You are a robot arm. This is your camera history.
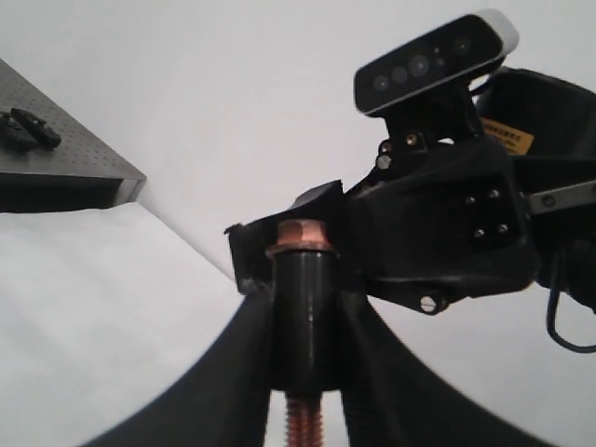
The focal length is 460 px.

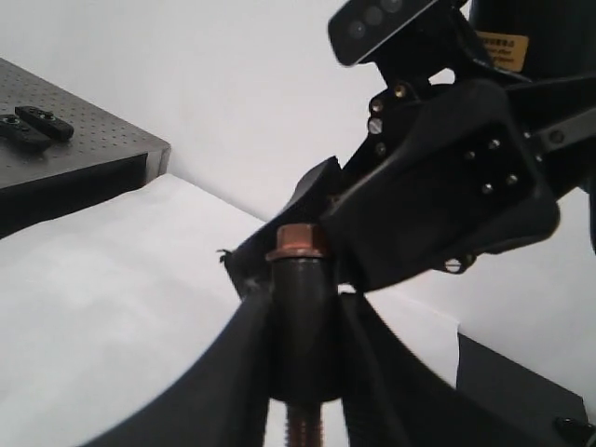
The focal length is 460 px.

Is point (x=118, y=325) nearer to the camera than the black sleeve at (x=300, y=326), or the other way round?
the black sleeve at (x=300, y=326)
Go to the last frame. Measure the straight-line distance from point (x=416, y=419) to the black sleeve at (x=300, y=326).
about 4.6 centimeters
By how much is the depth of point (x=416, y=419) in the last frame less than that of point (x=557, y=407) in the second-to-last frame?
62.5 centimeters
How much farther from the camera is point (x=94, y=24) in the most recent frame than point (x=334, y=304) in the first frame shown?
76.2 centimeters
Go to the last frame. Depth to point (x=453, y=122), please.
about 13.8 centimeters
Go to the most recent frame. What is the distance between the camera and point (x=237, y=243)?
about 76.0 centimeters
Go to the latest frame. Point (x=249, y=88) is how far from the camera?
about 78.4 centimeters
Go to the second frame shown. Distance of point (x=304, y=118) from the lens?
about 75.9 centimeters
